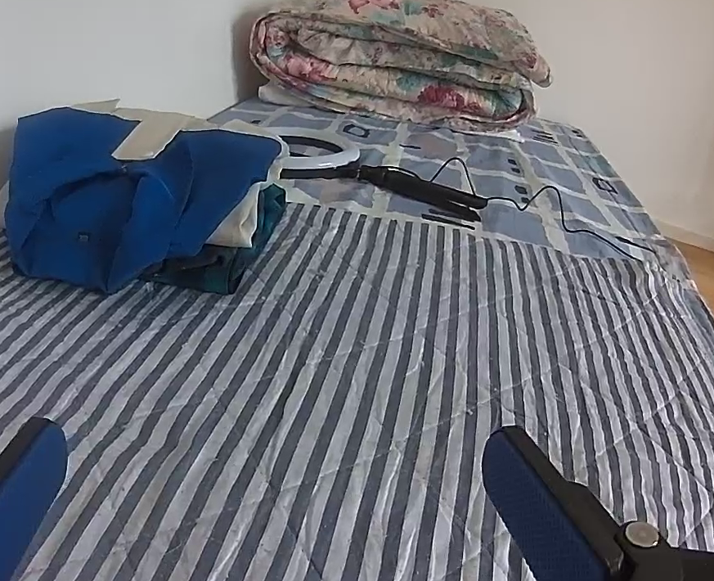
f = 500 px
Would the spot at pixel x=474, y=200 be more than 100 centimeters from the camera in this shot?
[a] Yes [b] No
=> b
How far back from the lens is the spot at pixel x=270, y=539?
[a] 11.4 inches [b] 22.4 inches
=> a
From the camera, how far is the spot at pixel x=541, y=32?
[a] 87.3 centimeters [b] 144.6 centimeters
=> b
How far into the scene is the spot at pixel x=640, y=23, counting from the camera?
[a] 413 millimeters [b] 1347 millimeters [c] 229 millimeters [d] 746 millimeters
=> b
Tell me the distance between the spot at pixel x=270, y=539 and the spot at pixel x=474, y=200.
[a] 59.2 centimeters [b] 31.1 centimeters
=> a
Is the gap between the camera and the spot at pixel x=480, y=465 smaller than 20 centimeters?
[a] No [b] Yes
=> a
